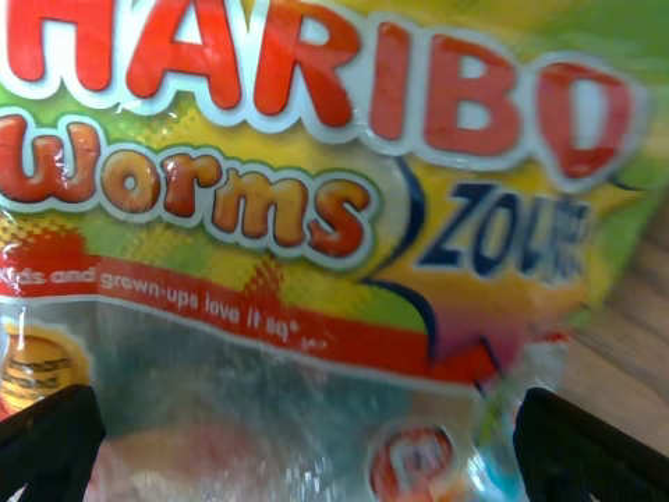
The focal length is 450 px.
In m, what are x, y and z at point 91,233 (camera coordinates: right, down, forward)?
(-0.044, -0.003, 0.078)

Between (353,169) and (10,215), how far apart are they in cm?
6.0

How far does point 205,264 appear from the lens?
0.08 m

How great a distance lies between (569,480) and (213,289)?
0.234ft

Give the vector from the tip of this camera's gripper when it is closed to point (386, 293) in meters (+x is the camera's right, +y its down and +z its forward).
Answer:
(0.017, -0.026, -0.013)

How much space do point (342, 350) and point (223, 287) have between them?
0.02 metres

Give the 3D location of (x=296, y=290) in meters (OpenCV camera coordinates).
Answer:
(-0.007, 0.007, 0.081)

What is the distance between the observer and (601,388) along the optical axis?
0.13 metres

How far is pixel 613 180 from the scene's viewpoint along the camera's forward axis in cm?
8.7

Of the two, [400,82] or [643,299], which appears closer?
[400,82]

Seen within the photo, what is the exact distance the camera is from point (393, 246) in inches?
3.17

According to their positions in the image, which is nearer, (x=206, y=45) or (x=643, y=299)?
(x=206, y=45)

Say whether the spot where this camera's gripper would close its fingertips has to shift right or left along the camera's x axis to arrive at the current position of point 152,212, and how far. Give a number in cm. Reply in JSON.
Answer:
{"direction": "left", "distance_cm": 2.5}

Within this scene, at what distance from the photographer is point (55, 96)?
7.3cm

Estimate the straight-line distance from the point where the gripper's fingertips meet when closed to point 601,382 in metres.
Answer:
0.09

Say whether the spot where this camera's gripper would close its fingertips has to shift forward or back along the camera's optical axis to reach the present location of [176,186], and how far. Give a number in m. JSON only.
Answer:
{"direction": "back", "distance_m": 0.018}

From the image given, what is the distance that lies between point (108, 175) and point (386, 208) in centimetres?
4.9

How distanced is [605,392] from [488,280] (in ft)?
0.23

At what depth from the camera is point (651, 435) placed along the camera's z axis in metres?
0.13

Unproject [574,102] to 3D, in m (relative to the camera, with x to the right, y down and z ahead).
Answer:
(0.043, -0.027, 0.083)

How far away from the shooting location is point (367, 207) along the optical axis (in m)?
0.08

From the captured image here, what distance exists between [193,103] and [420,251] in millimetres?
47

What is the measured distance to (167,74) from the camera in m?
0.07

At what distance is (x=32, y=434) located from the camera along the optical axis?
0.239 feet
